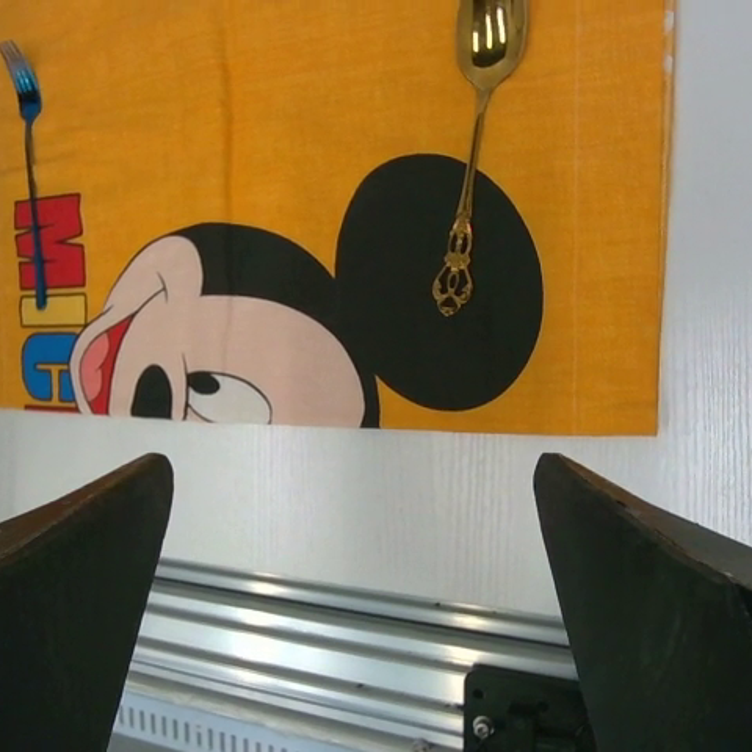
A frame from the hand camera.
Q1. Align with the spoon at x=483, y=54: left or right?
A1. right

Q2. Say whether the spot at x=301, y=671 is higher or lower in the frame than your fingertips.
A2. lower

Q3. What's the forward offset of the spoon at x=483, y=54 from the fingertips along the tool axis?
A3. 29.6 centimetres

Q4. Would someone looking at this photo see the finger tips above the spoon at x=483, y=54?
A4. no

